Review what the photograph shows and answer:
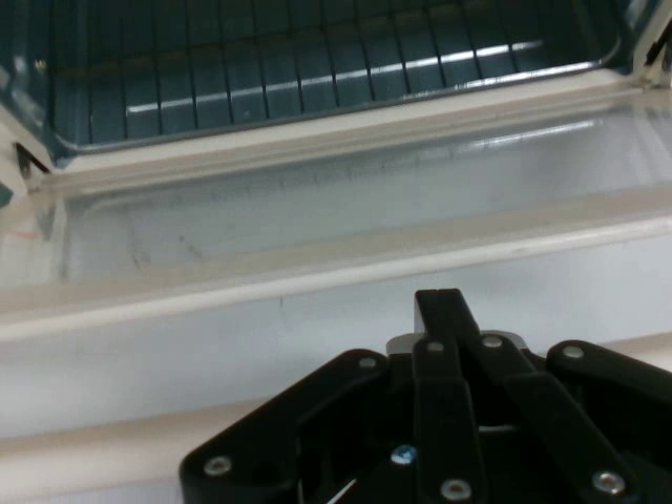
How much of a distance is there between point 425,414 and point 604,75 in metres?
0.403

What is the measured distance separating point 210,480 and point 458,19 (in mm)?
427

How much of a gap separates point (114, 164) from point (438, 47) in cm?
24.4

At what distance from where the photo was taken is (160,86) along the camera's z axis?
0.469 metres

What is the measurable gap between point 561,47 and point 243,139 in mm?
233

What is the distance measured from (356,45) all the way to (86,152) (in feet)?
0.686

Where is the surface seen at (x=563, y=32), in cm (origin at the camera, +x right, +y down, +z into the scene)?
(16.0, -15.5, 45.3)

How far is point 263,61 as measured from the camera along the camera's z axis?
0.467 meters

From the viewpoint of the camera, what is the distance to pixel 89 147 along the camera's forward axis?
457mm

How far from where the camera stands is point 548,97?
17.48 inches

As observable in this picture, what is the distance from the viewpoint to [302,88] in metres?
0.461

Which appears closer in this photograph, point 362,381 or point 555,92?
point 362,381

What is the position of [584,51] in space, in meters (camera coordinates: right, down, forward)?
(0.174, -0.140, 0.451)

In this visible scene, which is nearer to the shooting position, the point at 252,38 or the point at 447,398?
the point at 447,398

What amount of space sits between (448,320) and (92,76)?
39.5 cm

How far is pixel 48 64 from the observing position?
1.477 feet

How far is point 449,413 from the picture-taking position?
0.113 m

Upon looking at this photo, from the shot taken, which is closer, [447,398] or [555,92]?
[447,398]

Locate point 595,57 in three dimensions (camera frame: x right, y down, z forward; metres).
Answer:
(0.182, -0.136, 0.450)

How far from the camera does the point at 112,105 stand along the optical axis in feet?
1.525

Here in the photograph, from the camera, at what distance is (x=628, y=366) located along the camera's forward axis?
0.450ft
